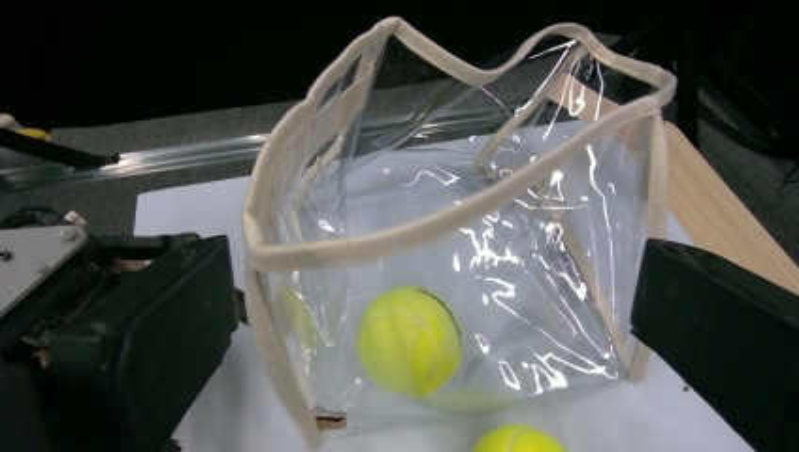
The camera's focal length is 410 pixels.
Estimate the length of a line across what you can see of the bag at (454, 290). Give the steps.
True size ≈ 24.3 cm
Edge pixels: (450, 416), (462, 60)
Size in the image = √((462 − 450)² + (416 − 60)²) = 356 px
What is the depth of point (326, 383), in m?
0.307
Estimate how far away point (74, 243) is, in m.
0.207
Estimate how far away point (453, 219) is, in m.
0.138
